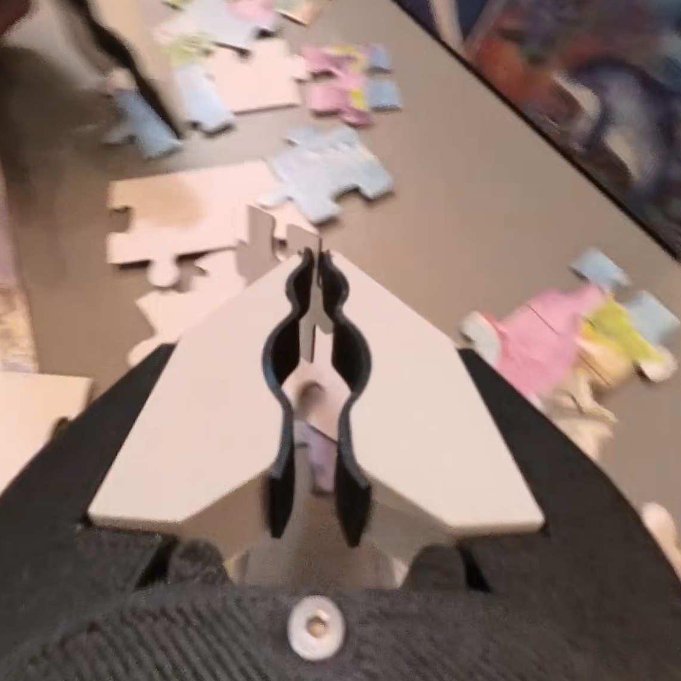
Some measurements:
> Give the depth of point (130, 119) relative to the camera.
about 23 cm
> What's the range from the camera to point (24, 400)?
about 18 cm
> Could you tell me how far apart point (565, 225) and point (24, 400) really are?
about 25 cm
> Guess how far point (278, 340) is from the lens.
about 10 cm
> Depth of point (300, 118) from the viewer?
about 24 cm
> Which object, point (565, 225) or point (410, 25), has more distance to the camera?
point (410, 25)
